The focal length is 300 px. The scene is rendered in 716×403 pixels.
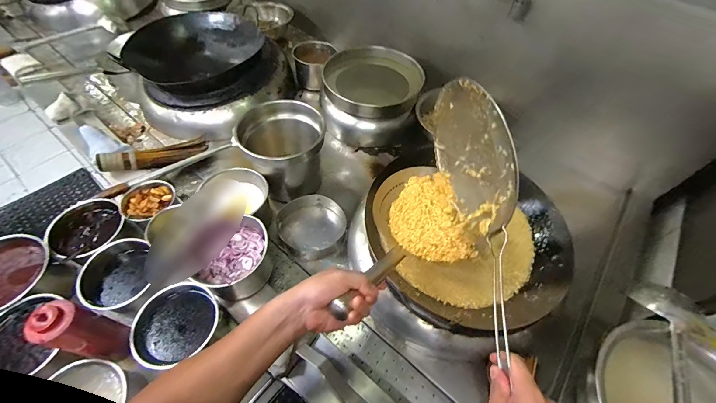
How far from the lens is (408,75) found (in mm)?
1066

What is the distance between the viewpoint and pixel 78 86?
3.876 feet

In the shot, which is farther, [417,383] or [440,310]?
[417,383]

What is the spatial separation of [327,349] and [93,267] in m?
0.543

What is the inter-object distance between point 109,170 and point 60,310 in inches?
18.53

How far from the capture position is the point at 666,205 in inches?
36.93

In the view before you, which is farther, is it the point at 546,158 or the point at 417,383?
the point at 546,158

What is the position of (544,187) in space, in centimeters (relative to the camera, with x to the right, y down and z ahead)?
(66.7, -5.1, 108.5)

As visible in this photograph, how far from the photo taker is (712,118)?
788 mm

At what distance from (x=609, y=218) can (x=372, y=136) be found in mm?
812

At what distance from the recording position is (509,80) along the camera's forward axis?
1007 mm

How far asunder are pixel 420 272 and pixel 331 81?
775mm

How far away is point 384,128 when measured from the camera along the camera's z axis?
1021 millimetres

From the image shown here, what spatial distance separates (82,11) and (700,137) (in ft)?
7.946

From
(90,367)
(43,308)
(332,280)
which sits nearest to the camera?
(332,280)

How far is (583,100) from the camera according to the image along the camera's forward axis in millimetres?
914

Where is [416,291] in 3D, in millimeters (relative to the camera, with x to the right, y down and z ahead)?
(117, 179, 605)

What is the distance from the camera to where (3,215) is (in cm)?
178.9

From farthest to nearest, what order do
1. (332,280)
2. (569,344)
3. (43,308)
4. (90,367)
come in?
(569,344) > (90,367) > (43,308) > (332,280)

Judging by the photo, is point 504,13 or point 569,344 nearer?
point 569,344

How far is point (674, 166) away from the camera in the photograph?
889 mm

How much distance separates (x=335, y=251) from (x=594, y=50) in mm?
914

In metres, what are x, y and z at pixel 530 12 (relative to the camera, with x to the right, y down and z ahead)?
(0.504, -0.553, 0.886)
